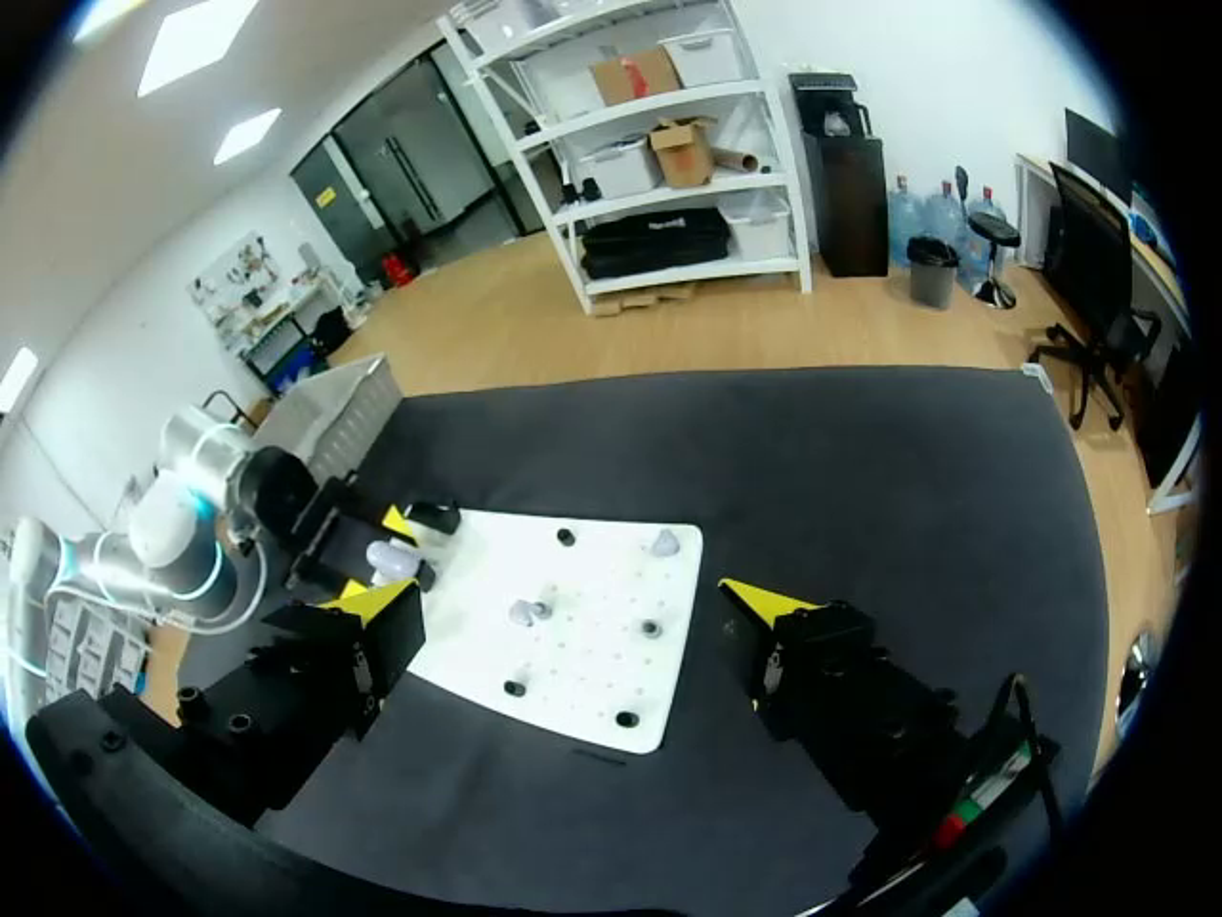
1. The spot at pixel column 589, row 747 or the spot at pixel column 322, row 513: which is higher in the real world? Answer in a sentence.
The one that's higher is the spot at pixel column 322, row 513.
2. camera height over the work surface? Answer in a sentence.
The lens's height over the work surface is 0.261 m.
